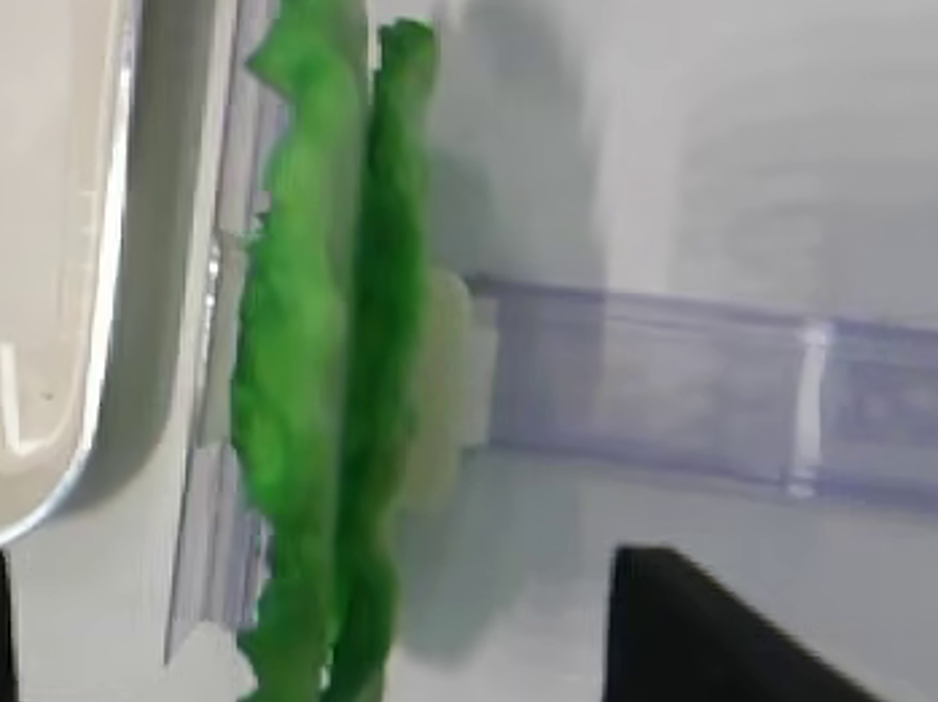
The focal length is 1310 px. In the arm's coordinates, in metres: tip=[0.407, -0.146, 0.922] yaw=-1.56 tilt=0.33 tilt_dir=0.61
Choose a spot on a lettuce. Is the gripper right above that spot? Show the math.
Lettuce: at (331, 340)
Spot straight below the gripper: (350, 563)
Error right in the image ≈ -0.001 m
Error up in the image ≈ 0.026 m
Image right, in the arm's axes = (cos(yaw), sin(yaw)) = (cos(-1.56), sin(-1.56)) = (0.011, -1.000)
Image up, in the arm's axes = (-sin(yaw), cos(yaw)) = (1.000, 0.011)
Move = error right · image right + error up · image up = -0.001 · (0.011, -1.000) + 0.026 · (1.000, 0.011) = (0.026, 0.001) m
Target = tip + move = (0.407, -0.146) + (0.026, 0.001) = (0.433, -0.145) m
Distance to move = √(0.026² + 0.001²) = 0.026 m
Lined up (within 0.02 m)? 0.026 ≥ 0.02, so no
